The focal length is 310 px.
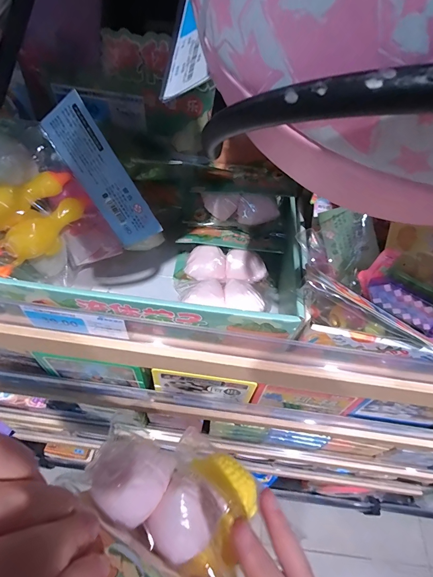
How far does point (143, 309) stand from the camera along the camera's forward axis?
266 mm

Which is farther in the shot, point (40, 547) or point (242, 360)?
point (242, 360)

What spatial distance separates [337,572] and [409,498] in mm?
452

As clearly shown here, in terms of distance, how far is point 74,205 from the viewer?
29.7cm

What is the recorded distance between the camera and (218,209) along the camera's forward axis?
0.35 metres

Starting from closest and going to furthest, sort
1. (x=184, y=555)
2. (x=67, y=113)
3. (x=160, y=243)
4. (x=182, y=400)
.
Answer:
(x=184, y=555) → (x=67, y=113) → (x=160, y=243) → (x=182, y=400)

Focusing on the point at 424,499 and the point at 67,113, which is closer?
the point at 67,113

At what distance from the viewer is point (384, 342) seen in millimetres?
264

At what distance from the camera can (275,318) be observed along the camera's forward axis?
25.8 cm

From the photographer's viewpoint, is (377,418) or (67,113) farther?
(377,418)

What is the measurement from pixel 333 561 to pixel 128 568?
157.3 cm

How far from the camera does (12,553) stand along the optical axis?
3.47 inches

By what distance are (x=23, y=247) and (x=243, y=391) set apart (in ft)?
0.99

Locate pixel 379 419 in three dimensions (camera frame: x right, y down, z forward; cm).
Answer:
(24.1, 19.3, 45.5)

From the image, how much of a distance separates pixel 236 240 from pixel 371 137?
27.1 centimetres

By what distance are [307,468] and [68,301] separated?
0.89m

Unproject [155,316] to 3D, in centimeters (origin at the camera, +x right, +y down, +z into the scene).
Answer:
(-5.4, 2.5, 27.3)

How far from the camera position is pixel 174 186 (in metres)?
0.37

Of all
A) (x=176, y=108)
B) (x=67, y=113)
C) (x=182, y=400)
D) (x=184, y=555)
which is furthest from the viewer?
(x=182, y=400)

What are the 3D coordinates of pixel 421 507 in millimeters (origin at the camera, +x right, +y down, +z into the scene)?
(716, 766, 1072)

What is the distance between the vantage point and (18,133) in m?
0.28

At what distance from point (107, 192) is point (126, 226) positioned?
36 mm

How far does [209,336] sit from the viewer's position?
0.970 feet
